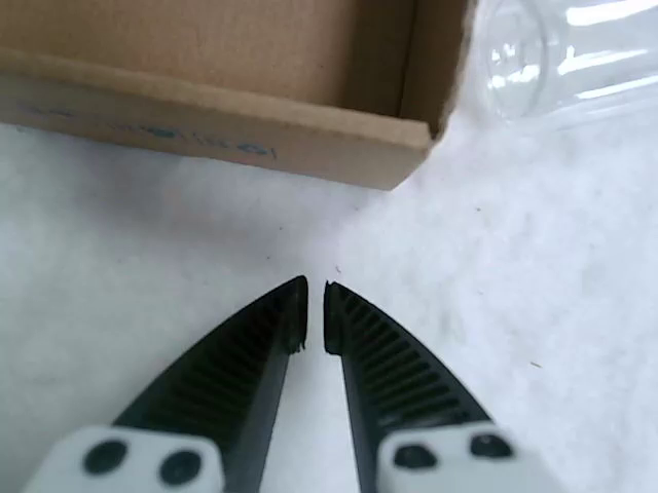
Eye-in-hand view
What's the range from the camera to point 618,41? Point 618,41 sits 16.0cm from the camera.
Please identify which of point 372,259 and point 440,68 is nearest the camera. Measured from the camera, the closer of point 372,259 and point 440,68 is point 440,68.
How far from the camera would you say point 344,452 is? The z-distance from the camera to point 344,452 is 16.4cm.
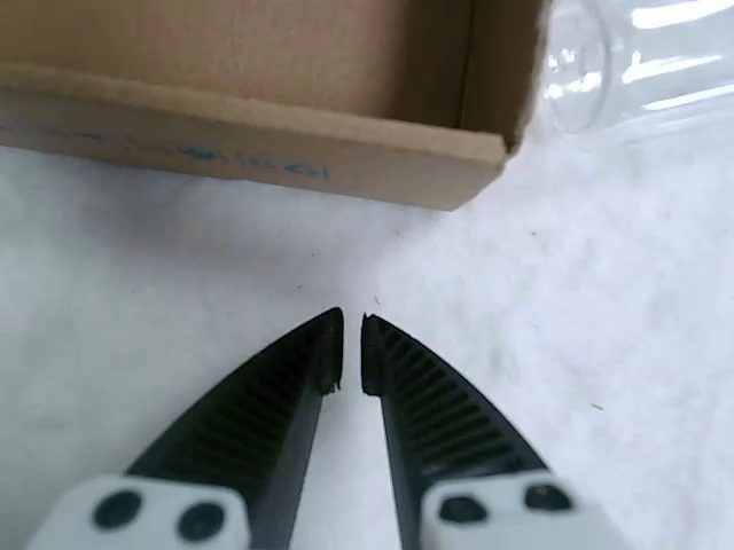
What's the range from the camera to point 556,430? Point 556,430 sits 16.3cm from the camera.
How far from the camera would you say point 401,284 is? The z-distance from the camera to point 401,284 is 16.4cm.
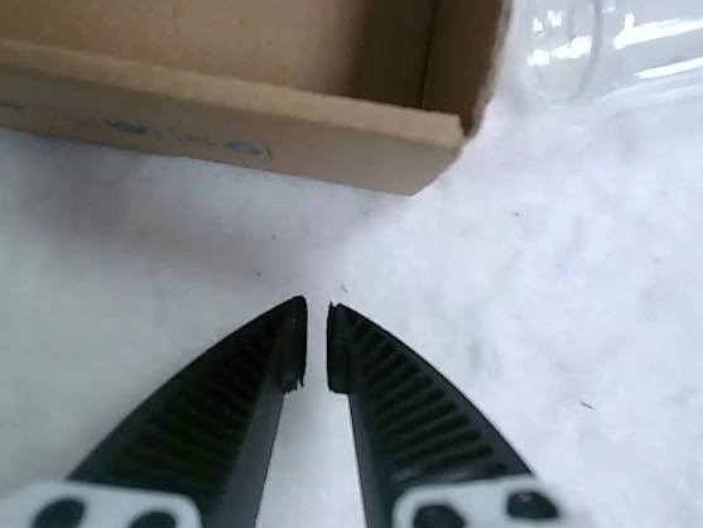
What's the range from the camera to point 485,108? Point 485,108 sits 9.9cm from the camera.
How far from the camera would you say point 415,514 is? The z-distance from the camera to point 415,514 is 7.6cm.
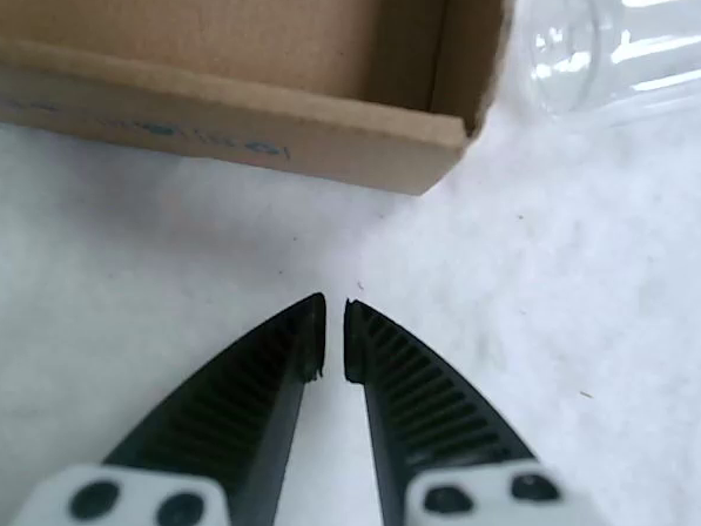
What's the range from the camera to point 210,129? Point 210,129 sits 12.2cm from the camera.
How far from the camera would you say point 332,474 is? The z-distance from the camera to point 332,474 is 16.3cm.
